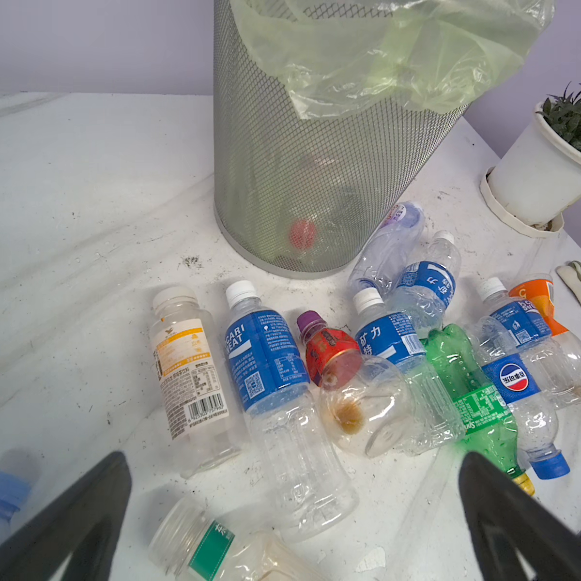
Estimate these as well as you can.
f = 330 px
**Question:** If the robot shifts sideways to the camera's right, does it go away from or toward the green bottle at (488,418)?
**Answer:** toward

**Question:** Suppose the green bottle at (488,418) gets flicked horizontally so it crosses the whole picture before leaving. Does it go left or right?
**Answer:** left

